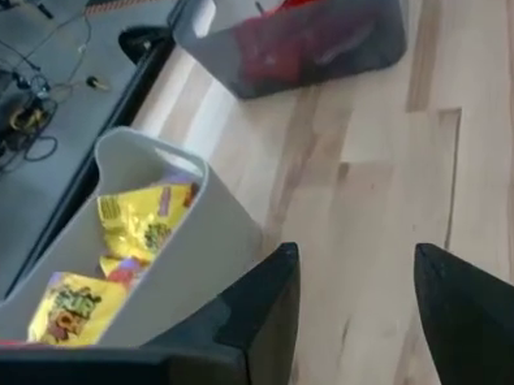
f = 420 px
Question: right of the claw: the grey translucent bin at [303, 27]?
Answer: Nope.

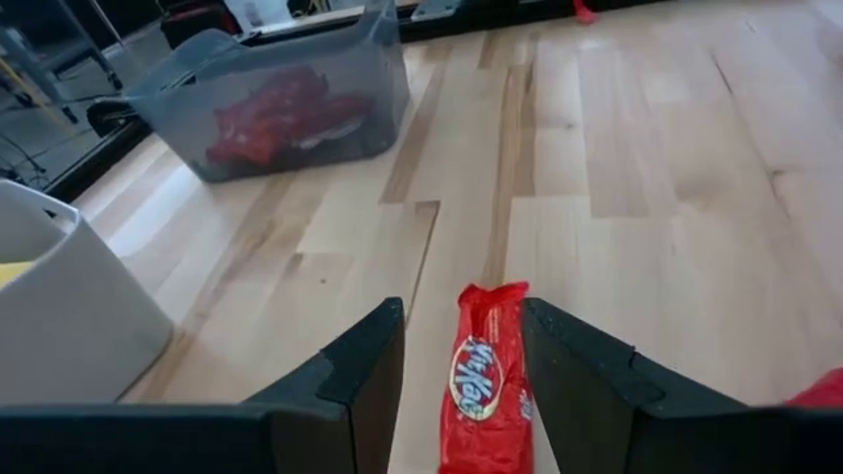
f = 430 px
Question: right of the claw: the mid-table candy at [484, 375]?
Answer: Yep.

